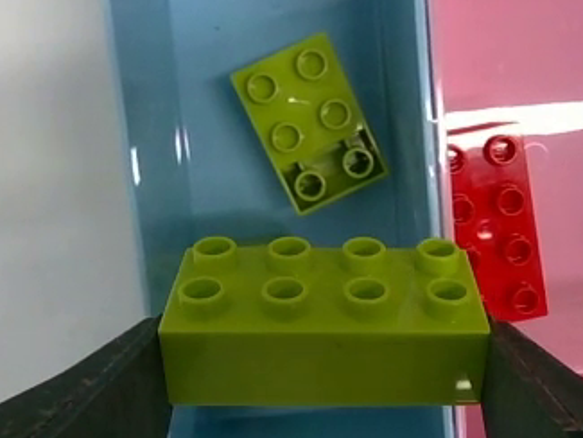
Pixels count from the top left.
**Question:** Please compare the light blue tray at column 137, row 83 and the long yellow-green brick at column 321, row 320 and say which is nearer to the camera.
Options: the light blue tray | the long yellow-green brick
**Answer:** the long yellow-green brick

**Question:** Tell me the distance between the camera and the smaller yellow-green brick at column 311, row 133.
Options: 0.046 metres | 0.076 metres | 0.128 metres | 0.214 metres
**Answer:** 0.214 metres

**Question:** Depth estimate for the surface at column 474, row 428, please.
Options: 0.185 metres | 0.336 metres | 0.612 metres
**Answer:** 0.185 metres

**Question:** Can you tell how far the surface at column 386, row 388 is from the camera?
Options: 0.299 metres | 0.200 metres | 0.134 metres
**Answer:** 0.134 metres

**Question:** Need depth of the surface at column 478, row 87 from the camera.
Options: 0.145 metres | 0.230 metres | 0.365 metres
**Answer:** 0.230 metres

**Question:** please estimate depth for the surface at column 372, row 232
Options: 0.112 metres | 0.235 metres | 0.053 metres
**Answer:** 0.235 metres

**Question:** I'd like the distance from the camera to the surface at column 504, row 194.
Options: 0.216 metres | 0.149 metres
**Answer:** 0.216 metres

